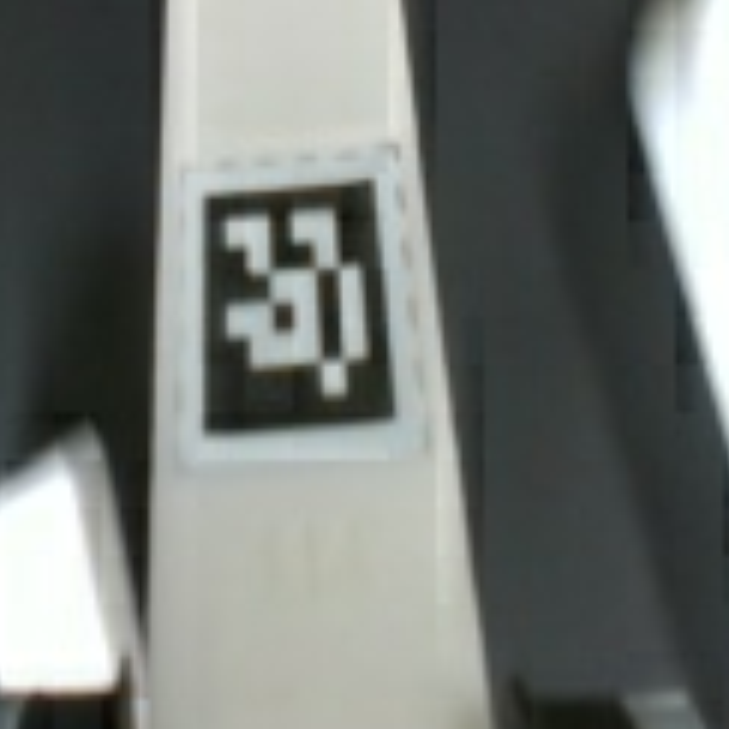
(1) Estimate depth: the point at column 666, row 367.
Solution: 212 mm
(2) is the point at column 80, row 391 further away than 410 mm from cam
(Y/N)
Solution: N
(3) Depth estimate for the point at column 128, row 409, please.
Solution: 201 mm
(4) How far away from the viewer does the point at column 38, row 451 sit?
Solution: 200 mm
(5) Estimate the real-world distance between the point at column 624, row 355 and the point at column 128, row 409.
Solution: 107 mm
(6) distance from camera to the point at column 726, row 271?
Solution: 200 mm
